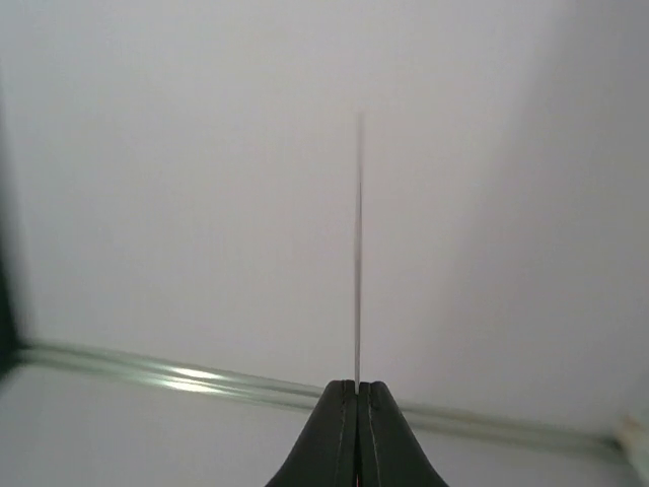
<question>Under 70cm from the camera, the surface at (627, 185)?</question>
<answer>yes</answer>
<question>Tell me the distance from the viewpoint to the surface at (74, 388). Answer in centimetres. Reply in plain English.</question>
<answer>From the lens, the surface at (74, 388) is about 63.4cm away.</answer>
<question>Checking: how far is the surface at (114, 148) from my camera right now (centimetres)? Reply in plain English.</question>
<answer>The distance from the camera to the surface at (114, 148) is 51.3cm.</answer>
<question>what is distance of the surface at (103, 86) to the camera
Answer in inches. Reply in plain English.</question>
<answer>The distance between the lens and the surface at (103, 86) is 18.8in.</answer>
